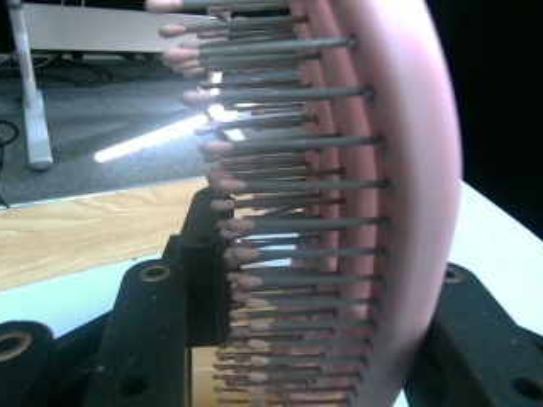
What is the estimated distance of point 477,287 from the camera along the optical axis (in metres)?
0.075

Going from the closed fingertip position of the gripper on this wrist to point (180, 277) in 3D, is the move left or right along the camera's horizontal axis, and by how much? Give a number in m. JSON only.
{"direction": "left", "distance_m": 0.019}

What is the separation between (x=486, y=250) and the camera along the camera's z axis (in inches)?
14.94

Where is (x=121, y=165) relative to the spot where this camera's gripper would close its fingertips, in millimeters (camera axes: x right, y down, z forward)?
(-543, -145, 1178)

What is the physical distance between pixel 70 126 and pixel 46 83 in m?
0.347

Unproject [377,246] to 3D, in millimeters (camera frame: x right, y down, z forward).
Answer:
(18, 7, 63)

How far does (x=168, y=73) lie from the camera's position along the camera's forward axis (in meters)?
1.903

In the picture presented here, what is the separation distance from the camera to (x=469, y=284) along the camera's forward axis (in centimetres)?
7.6

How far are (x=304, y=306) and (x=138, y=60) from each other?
7.032 ft

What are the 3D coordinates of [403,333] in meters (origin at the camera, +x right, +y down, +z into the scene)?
(0.023, 0.023, 0.068)

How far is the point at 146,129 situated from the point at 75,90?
40.8 centimetres

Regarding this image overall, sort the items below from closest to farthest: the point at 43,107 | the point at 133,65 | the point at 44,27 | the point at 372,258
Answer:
the point at 372,258
the point at 44,27
the point at 43,107
the point at 133,65

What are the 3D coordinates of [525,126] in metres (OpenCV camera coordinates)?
(0.638, -0.195, 0.974)

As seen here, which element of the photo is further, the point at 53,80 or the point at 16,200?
the point at 53,80

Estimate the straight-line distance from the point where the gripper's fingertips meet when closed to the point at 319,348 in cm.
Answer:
4.4

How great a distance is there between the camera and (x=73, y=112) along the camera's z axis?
144.5 cm

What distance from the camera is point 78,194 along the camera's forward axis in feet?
3.730

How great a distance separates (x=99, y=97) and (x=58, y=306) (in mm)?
1589

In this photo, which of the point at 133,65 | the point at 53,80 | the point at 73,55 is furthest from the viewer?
the point at 133,65

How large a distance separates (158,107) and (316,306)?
1.707 metres

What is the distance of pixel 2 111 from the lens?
1330 mm

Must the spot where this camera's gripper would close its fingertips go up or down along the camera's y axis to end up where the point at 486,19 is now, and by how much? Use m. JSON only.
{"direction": "up", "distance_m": 0.472}

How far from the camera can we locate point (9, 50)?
1.489m

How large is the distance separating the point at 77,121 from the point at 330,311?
158.9cm

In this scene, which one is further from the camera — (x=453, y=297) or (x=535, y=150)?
(x=535, y=150)

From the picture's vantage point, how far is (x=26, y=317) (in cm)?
20.9

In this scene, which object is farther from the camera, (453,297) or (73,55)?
(73,55)
